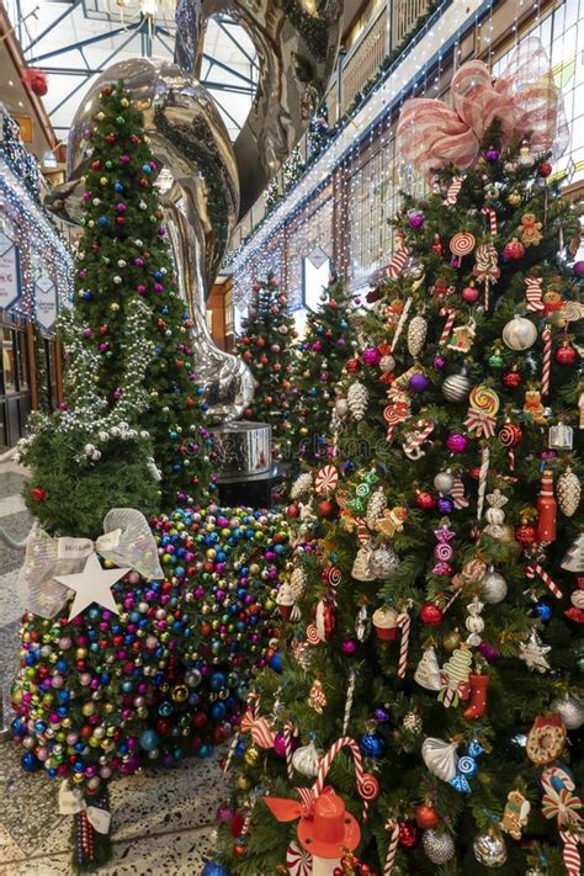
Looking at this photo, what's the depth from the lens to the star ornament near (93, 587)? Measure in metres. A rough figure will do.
That's 2.1 m.
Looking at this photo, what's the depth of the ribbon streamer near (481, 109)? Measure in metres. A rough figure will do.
That's 1.6 m.
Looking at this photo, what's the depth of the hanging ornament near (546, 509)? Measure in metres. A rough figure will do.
That's 1.4 m.
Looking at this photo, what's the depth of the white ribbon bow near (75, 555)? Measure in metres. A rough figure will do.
That's 2.1 m.
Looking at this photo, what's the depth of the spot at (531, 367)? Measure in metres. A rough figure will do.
That's 1.6 m.
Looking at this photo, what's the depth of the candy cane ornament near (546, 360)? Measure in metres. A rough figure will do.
That's 1.5 m.
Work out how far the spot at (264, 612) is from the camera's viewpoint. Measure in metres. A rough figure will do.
Around 2.4 m.
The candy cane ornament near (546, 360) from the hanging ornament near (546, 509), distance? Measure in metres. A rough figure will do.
Around 0.3 m.
